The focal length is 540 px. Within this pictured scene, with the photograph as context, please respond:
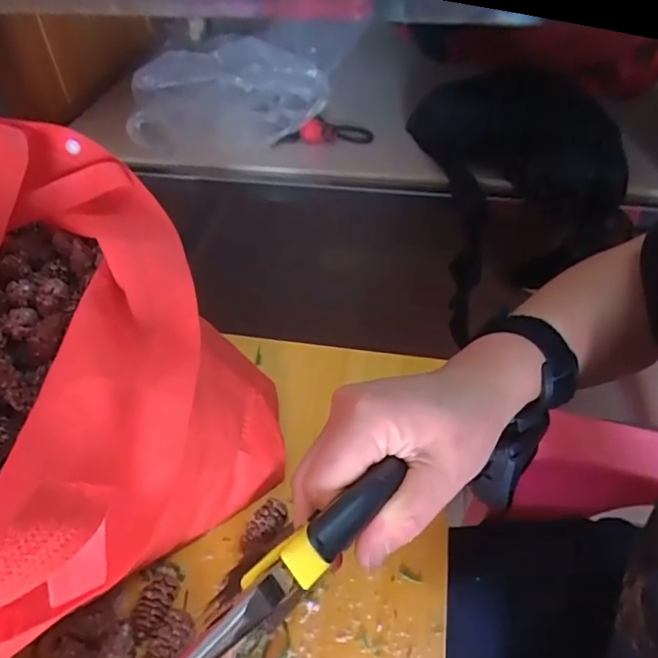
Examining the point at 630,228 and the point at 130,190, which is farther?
the point at 630,228

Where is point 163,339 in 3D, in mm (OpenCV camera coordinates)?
(-106, 7, 343)

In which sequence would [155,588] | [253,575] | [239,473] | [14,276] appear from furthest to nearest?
1. [14,276]
2. [239,473]
3. [155,588]
4. [253,575]

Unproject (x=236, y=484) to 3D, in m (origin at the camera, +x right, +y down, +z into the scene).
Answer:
(-0.065, 0.110, 0.380)

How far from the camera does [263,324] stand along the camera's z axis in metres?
0.97

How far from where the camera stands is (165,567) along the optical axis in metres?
0.37

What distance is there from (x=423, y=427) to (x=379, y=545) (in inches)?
2.00

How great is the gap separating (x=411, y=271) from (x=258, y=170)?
0.28m

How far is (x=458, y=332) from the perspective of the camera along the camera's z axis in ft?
2.43

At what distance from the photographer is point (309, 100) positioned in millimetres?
667

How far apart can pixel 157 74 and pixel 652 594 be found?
25.87 inches

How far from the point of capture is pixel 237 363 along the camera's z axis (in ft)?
1.35

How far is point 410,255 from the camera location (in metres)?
0.76

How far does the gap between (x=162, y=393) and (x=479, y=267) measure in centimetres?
48.7

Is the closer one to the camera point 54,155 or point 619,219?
point 54,155

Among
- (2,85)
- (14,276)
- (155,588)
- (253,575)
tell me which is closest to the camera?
(253,575)

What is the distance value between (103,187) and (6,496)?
0.27 meters

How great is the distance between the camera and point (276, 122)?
2.092 ft

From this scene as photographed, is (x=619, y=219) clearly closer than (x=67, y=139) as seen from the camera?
No

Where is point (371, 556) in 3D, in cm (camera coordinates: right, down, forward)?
(1.6, 8.6, 20.4)

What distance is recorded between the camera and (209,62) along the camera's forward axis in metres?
0.66

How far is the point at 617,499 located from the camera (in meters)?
0.45

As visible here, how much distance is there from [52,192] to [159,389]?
0.24 metres
